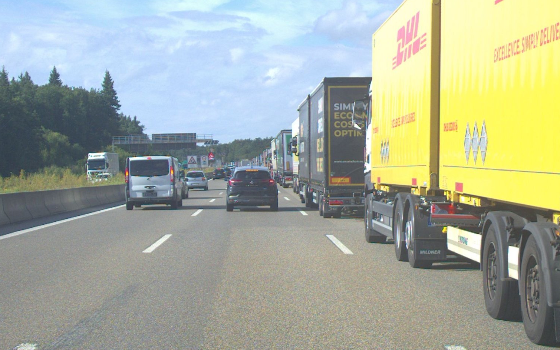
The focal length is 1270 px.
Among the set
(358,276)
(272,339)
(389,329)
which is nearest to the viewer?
(272,339)

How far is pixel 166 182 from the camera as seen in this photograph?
45.7 meters

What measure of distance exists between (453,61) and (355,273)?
3.37 meters

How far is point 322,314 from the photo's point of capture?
13.0 metres

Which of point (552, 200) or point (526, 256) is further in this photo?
point (526, 256)

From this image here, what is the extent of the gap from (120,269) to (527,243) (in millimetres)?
7743

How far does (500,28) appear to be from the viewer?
1260 centimetres

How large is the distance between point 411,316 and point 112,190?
1801 inches

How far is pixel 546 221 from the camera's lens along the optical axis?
40.6 ft

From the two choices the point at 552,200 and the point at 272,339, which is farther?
the point at 272,339

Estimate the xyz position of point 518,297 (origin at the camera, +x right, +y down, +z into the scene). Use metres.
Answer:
(2.29, 1.17, 12.26)

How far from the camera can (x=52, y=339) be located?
36.4ft

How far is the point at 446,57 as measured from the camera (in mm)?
16601

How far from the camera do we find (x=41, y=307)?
44.0 feet

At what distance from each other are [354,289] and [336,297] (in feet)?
3.44

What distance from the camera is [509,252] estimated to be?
12.3 metres

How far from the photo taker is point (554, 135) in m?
10.4

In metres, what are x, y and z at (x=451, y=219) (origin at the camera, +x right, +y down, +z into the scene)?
(2.30, 0.59, 17.00)

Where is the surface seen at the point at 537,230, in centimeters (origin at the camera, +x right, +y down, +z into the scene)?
(251, 54, 1243)

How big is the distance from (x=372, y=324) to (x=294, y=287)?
3596 millimetres

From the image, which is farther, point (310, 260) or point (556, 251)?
point (310, 260)

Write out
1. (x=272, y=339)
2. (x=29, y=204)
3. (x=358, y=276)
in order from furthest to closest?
(x=29, y=204), (x=358, y=276), (x=272, y=339)

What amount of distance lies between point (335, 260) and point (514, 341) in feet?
30.0
